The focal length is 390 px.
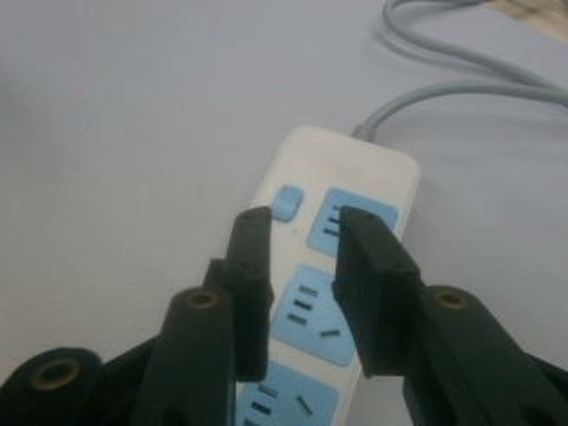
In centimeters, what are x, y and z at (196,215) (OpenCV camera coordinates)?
(-5.0, 0.2, 21.6)

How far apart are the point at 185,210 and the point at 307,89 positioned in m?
0.12

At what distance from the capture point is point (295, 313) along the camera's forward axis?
6.27 inches

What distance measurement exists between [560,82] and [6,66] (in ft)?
1.28

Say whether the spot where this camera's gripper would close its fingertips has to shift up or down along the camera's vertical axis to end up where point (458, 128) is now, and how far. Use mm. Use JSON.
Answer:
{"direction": "up", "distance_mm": 59}

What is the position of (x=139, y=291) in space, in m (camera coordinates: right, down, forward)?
(-0.074, 0.041, 0.195)

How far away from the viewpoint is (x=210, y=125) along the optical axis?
0.808ft

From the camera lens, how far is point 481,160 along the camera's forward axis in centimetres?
23.2

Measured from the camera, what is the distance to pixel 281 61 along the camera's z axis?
0.897 ft

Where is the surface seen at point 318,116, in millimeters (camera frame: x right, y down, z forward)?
(22, -62, 249)

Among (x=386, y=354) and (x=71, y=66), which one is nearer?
(x=386, y=354)

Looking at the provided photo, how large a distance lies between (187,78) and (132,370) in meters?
0.24

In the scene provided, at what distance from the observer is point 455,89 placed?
235 mm

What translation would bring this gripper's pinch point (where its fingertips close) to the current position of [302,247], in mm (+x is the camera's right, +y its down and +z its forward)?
(3, 9, 61)

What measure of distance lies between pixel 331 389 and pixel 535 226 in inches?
5.79

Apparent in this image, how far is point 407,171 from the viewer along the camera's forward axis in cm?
19.3

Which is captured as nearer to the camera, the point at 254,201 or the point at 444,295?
the point at 444,295

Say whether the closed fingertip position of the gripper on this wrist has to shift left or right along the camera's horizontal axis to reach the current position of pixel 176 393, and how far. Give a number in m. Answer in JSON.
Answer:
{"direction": "left", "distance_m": 0.019}

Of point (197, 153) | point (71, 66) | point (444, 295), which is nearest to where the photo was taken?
point (444, 295)

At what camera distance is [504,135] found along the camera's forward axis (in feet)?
0.79

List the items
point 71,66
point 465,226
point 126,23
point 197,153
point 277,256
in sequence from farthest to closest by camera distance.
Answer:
1. point 126,23
2. point 71,66
3. point 197,153
4. point 465,226
5. point 277,256

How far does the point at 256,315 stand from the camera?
0.08 metres

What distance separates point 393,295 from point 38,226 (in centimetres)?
21.2

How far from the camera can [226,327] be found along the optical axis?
0.208ft

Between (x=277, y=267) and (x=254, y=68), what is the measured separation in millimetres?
163

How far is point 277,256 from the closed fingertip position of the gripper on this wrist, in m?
0.06

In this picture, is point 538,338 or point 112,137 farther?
point 112,137
